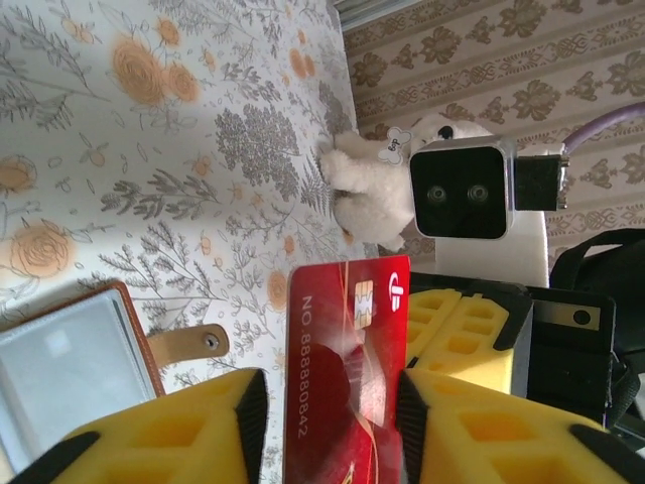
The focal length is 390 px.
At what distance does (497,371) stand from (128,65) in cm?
28.4

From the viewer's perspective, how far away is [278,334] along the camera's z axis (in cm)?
37.9

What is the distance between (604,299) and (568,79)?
1.986ft

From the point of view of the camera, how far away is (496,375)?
0.376 feet

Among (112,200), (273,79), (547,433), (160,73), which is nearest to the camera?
(547,433)

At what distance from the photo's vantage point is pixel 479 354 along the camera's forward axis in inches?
4.71

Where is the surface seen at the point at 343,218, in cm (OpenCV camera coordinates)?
(2.4, -3.4, 55.5)

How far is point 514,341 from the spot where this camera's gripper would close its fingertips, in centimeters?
6.5

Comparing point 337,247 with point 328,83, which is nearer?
point 337,247

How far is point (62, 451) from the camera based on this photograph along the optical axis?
0.192 feet

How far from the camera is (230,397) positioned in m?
0.07

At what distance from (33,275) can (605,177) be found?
71.3 cm

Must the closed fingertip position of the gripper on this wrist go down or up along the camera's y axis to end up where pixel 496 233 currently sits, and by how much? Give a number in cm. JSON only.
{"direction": "up", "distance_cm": 3.8}

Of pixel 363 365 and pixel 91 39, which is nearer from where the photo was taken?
pixel 363 365

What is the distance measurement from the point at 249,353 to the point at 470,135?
0.36 meters

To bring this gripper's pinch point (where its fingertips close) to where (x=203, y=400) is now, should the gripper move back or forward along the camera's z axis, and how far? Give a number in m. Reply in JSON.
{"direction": "back", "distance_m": 0.020}

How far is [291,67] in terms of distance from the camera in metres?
0.49

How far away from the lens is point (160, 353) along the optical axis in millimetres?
246

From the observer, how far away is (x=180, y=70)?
1.013ft

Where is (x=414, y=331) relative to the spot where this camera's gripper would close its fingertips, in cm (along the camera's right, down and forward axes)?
(2.9, -0.3, 4.3)

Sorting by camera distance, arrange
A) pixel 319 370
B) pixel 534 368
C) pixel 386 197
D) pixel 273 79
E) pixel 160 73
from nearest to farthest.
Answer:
pixel 319 370, pixel 534 368, pixel 160 73, pixel 273 79, pixel 386 197

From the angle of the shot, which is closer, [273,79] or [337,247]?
[273,79]

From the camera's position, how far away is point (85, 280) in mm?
215

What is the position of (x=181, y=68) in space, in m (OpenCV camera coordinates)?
(-0.115, -0.139, 0.310)

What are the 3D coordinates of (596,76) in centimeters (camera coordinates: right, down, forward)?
(41.7, -25.7, 60.0)

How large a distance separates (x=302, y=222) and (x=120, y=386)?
0.28m

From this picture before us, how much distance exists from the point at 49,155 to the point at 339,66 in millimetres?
550
